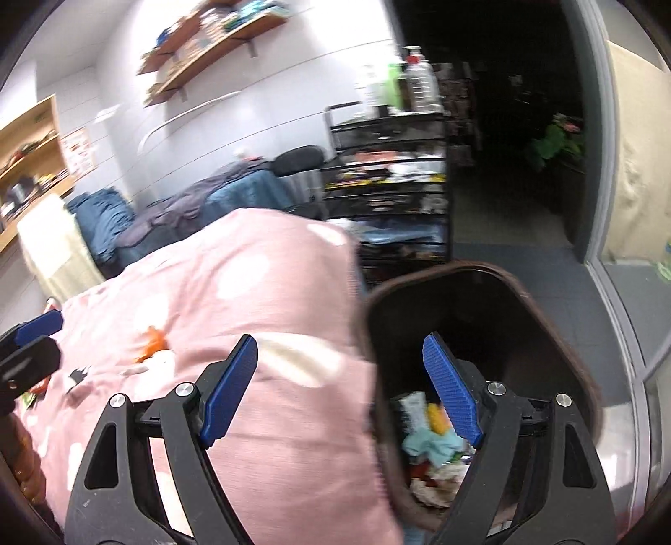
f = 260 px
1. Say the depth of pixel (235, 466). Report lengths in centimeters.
I'd say 11.6 centimeters.
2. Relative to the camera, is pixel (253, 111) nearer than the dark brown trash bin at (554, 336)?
Nope.
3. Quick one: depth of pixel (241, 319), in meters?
0.234 meters, roughly.
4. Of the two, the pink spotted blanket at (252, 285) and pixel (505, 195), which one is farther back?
That's pixel (505, 195).
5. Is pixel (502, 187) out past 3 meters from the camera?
Nope.
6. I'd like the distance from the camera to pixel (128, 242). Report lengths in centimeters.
The depth is 121.9 centimeters.
